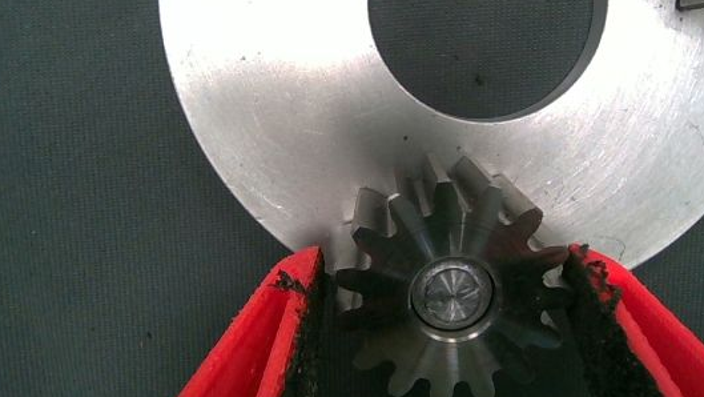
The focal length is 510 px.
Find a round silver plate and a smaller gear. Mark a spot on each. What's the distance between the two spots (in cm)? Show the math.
Round silver plate: at (300, 113), depth ≈ 10.6 cm
Smaller gear: at (453, 291), depth ≈ 8.7 cm
Difference across the image ≈ 4.3 cm
Depth difference = 10.6 - 8.7 = 1.9 cm
Straight-line distance = √(difference across the image² + depth difference²) = √(4.3² + 1.9²) = 4.7 cm
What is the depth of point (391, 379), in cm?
8.9
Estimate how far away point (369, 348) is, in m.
0.09
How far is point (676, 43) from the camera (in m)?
0.11
